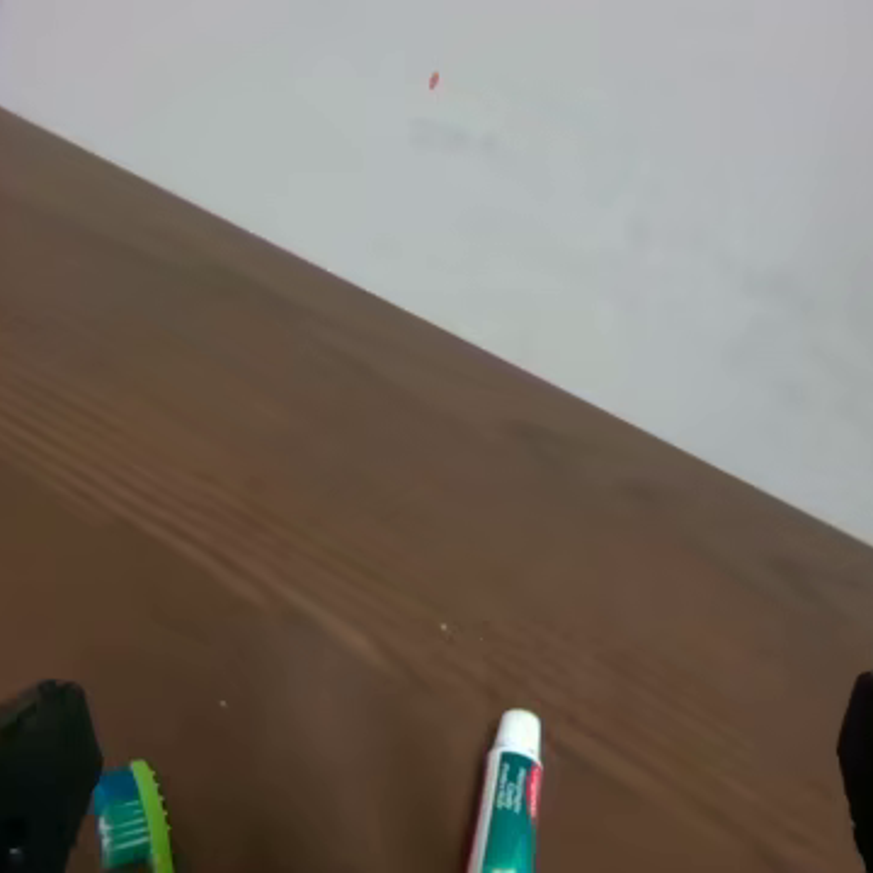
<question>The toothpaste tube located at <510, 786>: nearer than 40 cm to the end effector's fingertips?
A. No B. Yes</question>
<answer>B</answer>
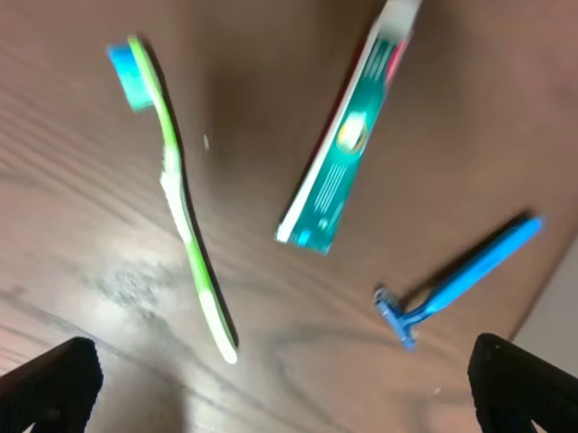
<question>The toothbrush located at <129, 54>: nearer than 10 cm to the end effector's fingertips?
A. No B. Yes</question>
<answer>A</answer>
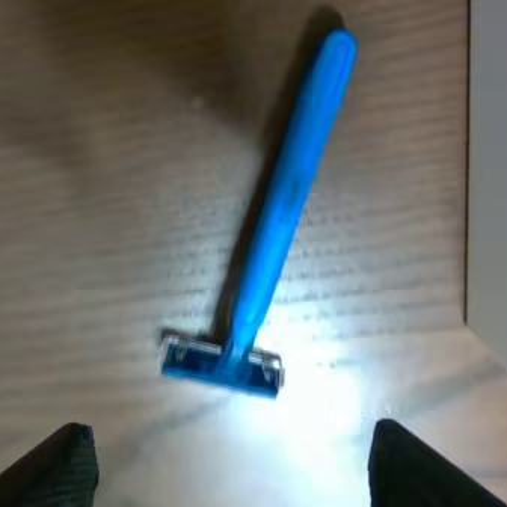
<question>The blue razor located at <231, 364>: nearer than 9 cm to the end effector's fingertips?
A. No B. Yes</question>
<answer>B</answer>
